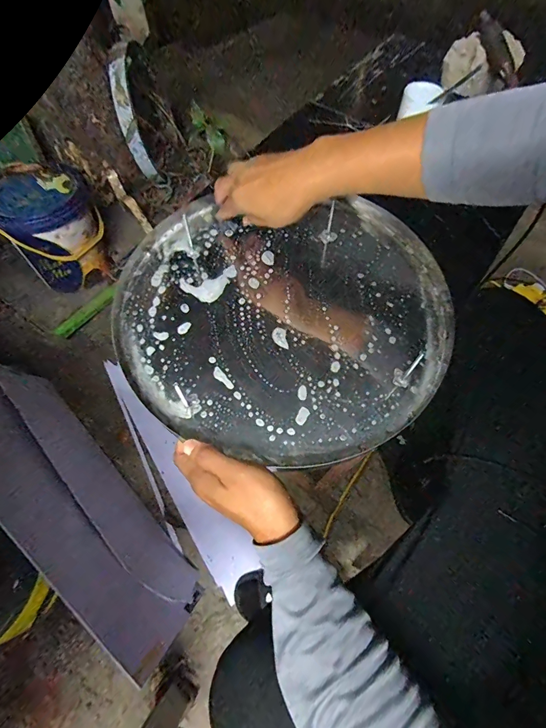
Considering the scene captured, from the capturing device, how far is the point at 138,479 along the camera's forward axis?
0.939 meters

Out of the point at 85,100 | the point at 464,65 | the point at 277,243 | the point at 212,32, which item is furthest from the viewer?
the point at 212,32

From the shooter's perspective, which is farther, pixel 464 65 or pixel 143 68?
pixel 143 68

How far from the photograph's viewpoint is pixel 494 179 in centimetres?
29.9

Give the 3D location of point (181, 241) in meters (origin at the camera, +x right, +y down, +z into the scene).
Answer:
(-0.126, -0.169, 0.489)

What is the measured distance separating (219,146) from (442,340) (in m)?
1.152

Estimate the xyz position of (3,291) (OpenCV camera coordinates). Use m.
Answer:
(-0.884, -0.237, 1.162)

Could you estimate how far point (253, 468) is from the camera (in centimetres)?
32.5

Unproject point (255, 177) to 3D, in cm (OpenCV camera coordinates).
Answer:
(-1.9, -20.6, 39.2)

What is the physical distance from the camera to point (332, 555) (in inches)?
33.51

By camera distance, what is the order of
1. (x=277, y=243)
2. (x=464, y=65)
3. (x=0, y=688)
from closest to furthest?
(x=277, y=243)
(x=464, y=65)
(x=0, y=688)

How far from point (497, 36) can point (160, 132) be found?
3.085 feet

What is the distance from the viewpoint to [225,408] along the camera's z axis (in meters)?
0.394

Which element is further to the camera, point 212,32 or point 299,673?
point 212,32

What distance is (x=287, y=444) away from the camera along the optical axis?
1.236 ft

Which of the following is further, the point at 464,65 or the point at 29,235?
the point at 29,235

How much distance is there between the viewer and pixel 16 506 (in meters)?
0.642

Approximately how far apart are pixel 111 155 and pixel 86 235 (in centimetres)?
27.3

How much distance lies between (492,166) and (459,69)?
1.673 ft

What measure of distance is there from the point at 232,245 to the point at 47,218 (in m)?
0.595

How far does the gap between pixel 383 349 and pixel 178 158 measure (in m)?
1.079

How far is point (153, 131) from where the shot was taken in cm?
109.8

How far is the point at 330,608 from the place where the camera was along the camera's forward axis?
291 millimetres
